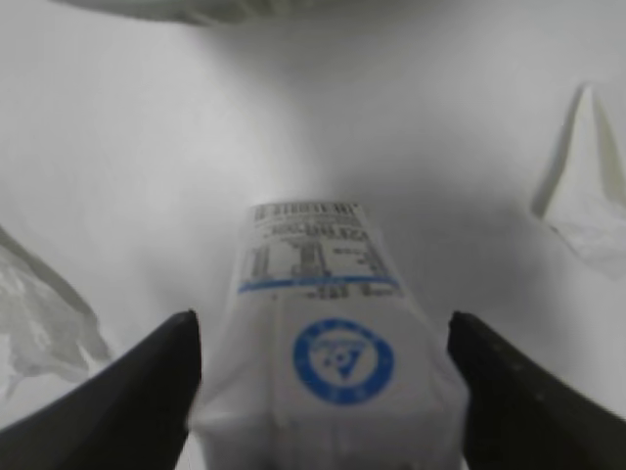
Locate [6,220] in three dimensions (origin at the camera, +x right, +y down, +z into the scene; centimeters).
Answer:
(-10.6, 0.0, 16.5)

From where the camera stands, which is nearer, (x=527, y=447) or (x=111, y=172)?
(x=527, y=447)

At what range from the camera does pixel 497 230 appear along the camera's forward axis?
0.571 feet

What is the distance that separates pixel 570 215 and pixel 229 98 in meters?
0.118

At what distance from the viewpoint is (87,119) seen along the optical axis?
0.159 m

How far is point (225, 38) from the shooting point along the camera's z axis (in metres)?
0.155

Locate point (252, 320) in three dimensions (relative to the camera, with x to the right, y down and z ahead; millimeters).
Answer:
(-10, 17, 80)

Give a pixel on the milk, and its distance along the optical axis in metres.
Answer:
(328, 333), 0.074 metres

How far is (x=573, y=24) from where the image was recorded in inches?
6.23

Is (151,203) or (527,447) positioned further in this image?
(151,203)

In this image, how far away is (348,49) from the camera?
15.7 cm

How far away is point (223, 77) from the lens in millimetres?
158

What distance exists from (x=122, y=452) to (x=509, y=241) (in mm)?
143

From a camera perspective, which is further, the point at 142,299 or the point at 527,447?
the point at 142,299

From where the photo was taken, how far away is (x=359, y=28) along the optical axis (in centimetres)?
15.6

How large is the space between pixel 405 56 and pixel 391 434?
0.414 feet

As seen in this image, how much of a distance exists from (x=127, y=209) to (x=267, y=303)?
10.2 cm

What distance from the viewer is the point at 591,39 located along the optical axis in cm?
16.0
